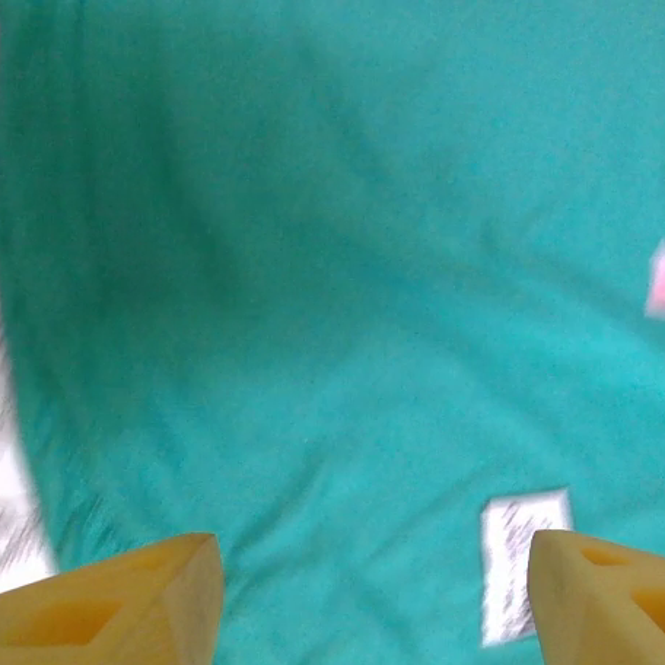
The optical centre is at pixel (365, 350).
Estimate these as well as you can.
Q1. Using the camera's axis convention (x right, y down, z forward), give the vector in millimeters that goes from the gripper's fingertips to the tag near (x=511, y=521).
A1. [48, 23, 98]

